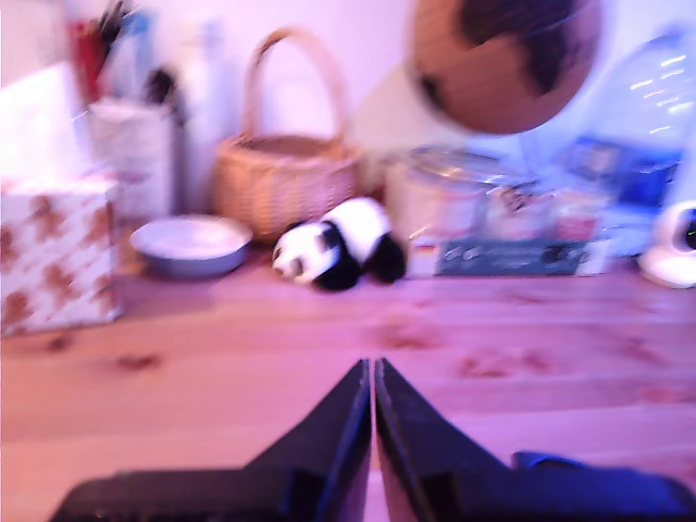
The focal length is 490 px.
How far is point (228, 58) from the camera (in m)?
0.709
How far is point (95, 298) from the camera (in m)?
0.434
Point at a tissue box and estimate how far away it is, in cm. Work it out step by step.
Position in the image: (59, 249)
Edge pixels: (54, 179), (61, 327)
Apparent span = sqrt((61 - 54)^2 + (327 - 179)^2) = 148 px
Real span: about 12.7 cm
Depth = focal length * real span / apparent span = 490 * 12.7 / 148 = 42.0 cm
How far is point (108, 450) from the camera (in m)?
0.316
